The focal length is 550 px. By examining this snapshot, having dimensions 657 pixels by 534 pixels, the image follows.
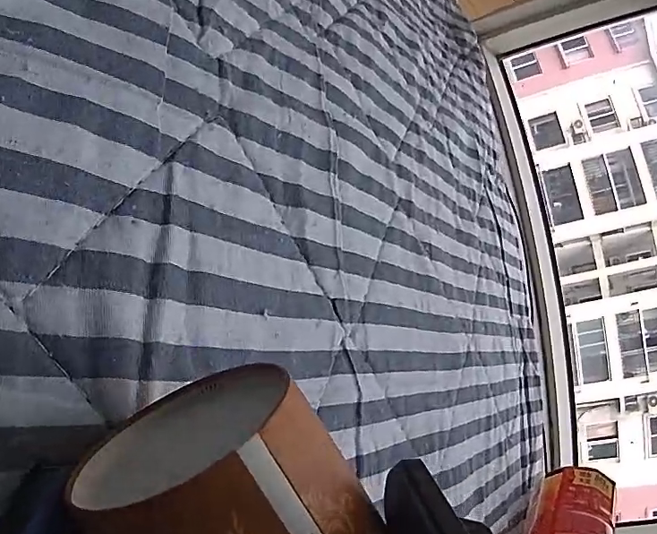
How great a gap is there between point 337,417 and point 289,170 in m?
0.098

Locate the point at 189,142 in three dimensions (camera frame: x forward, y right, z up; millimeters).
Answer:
(171, -44, 40)

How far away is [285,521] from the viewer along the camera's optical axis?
0.291 ft

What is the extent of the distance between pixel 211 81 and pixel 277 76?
0.048 metres

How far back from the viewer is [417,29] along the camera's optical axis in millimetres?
450

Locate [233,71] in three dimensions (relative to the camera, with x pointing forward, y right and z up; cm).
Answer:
(20.2, -3.4, 7.6)

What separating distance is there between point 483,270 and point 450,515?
34.3cm

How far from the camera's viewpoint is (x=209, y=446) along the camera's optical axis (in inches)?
3.81

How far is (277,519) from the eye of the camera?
0.088 meters

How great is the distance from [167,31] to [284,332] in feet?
0.372

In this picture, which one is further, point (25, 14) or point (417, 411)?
point (417, 411)

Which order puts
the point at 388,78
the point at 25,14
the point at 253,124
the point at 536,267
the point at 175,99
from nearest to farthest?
the point at 25,14, the point at 175,99, the point at 253,124, the point at 388,78, the point at 536,267

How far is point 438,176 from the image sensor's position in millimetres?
382

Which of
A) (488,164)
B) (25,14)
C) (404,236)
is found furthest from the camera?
(488,164)

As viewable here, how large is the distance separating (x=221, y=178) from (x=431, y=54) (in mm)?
351

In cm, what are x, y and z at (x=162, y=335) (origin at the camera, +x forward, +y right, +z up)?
(14.3, -4.4, -1.8)

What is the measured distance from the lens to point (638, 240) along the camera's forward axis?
80.7 centimetres

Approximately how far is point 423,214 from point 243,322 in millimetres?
193

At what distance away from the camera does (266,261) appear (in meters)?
0.191

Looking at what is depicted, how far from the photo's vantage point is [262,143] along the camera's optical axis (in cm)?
20.6

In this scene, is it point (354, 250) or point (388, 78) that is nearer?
point (354, 250)

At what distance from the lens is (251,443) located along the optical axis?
9.2 centimetres

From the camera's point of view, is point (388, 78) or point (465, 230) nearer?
point (388, 78)
